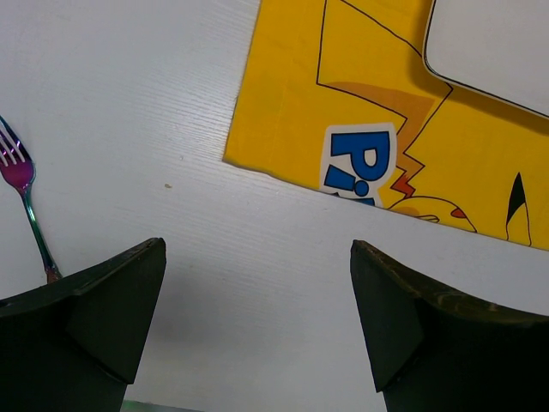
Query: Estimate the camera's range to the surface at <121, 94>. Report lengths in centimeters.
Result: Its depth is about 30.6 cm.
Query: How do the surface at <126, 60> and the surface at <433, 245> compare, which is closer to the camera?
Result: Looks like the surface at <126, 60>.
Query: Q: distance between the surface at <257, 321> and the surface at <196, 20> (centimeters)?
Result: Roughly 29.8 cm in a straight line.
Query: Say the depth of the surface at <401, 371>. Report lengths in centimeters.
Result: It's about 9.1 cm away.
Query: If I'm looking through this camera, how far away is the surface at <257, 321> (centimeters)?
Result: 33.9 cm from the camera.
Query: Depth reading at the surface at <154, 215> (centimeters)?
Result: Its depth is about 31.6 cm.
Query: Find the depth of the surface at <196, 20>. Report lengths in centimeters.
Result: Somewhere near 31.5 cm.
